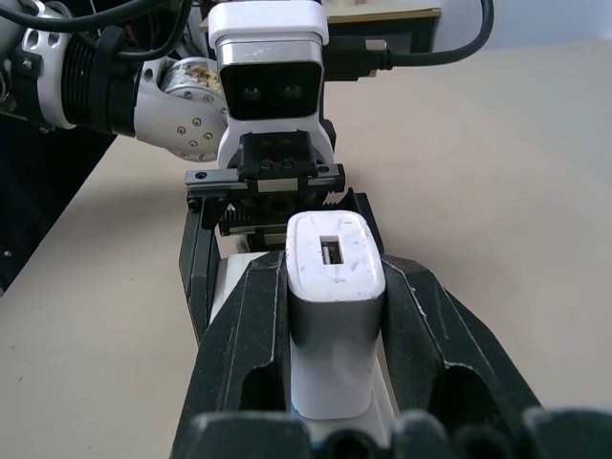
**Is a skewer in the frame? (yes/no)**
no

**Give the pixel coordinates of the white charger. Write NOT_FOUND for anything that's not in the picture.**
x=335, y=316

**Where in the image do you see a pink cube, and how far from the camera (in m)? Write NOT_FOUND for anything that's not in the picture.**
NOT_FOUND

